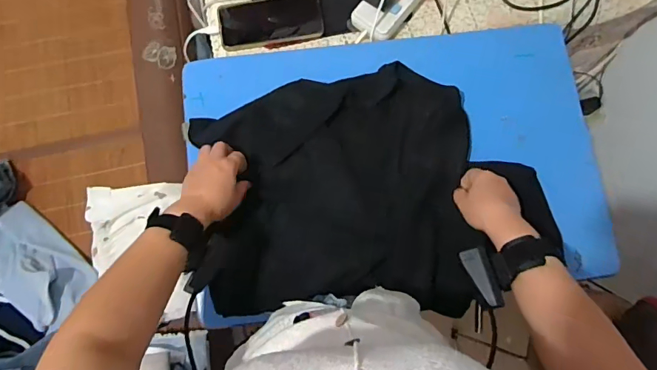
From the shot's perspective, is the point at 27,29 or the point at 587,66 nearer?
the point at 587,66

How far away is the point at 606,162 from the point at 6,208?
1.313m

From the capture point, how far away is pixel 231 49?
0.693 meters

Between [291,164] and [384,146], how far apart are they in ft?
0.450

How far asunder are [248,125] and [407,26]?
0.304 m

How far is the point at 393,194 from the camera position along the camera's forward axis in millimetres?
613

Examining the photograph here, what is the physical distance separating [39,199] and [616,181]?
1268 millimetres

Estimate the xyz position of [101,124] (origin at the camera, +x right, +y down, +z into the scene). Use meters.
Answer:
(-0.513, -0.136, 0.986)

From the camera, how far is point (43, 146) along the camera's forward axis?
983 millimetres

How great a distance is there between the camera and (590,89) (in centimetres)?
99.5

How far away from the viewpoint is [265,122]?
0.637 metres

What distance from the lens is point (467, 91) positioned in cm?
69.5

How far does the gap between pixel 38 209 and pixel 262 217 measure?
634 mm

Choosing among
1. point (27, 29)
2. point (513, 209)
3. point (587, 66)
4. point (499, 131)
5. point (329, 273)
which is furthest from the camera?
point (27, 29)

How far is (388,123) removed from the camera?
2.061 ft

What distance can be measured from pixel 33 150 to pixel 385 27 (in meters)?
0.824

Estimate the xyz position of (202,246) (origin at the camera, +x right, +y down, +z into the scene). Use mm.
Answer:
(-143, 70, 493)

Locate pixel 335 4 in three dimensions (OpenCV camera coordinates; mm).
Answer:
(12, -301, 725)

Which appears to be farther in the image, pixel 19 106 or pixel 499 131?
pixel 19 106

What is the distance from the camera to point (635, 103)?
883 mm

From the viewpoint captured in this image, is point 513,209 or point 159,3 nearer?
point 513,209

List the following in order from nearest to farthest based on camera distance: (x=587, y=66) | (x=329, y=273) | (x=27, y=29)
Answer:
1. (x=329, y=273)
2. (x=587, y=66)
3. (x=27, y=29)

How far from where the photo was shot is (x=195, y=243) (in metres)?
0.486
